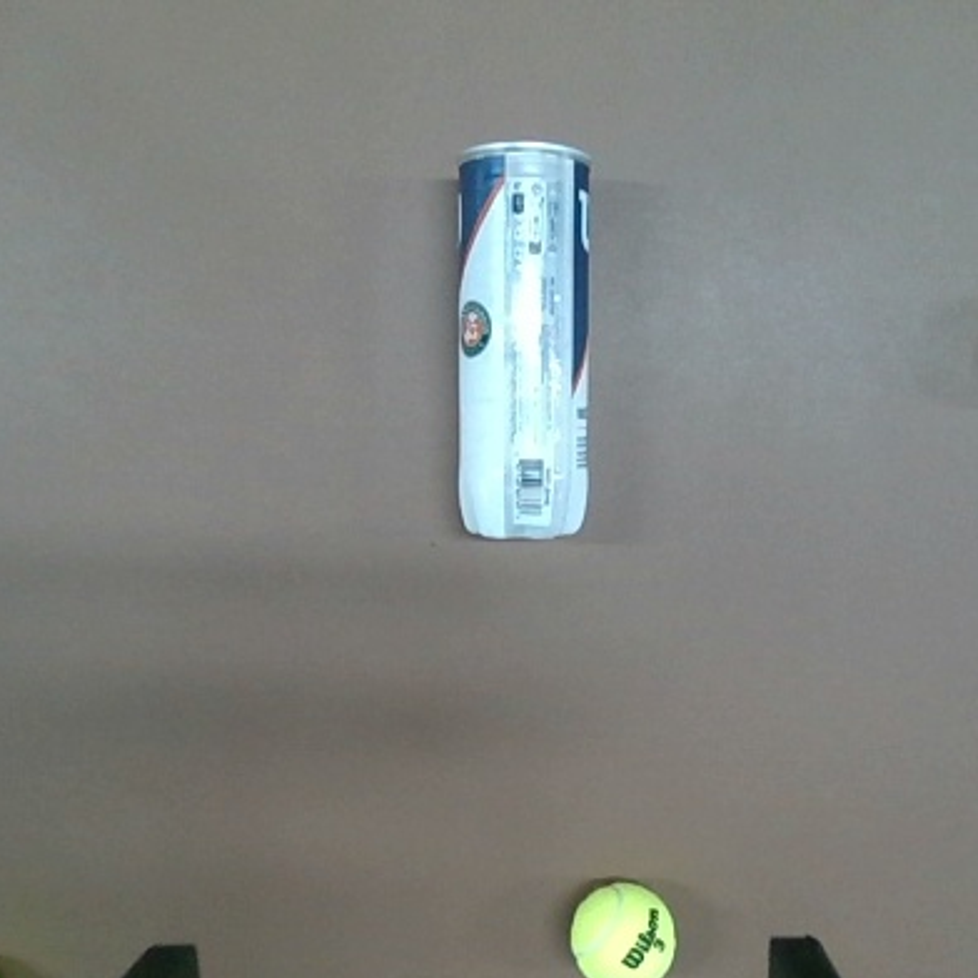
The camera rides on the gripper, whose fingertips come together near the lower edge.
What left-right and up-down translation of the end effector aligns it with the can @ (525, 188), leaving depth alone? Right 0.1 cm, then up 23.6 cm.
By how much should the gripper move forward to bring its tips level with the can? Around 37.2 cm.
